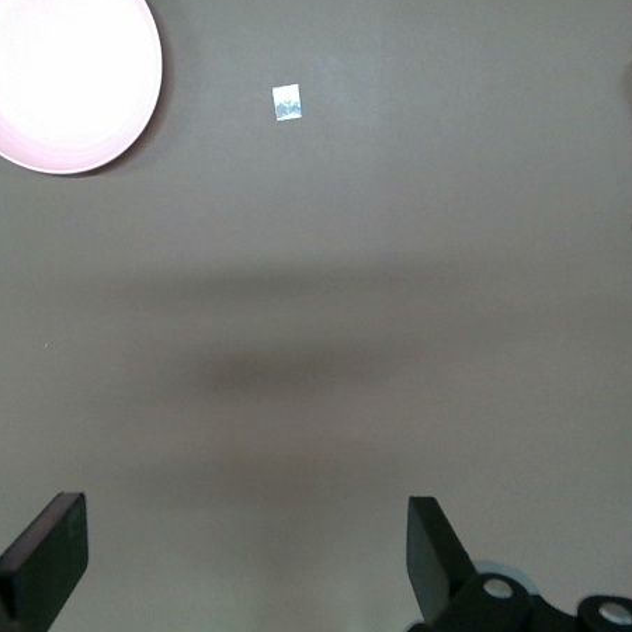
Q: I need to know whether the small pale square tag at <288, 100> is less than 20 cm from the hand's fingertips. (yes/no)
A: no
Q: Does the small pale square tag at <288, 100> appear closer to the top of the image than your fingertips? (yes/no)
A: yes
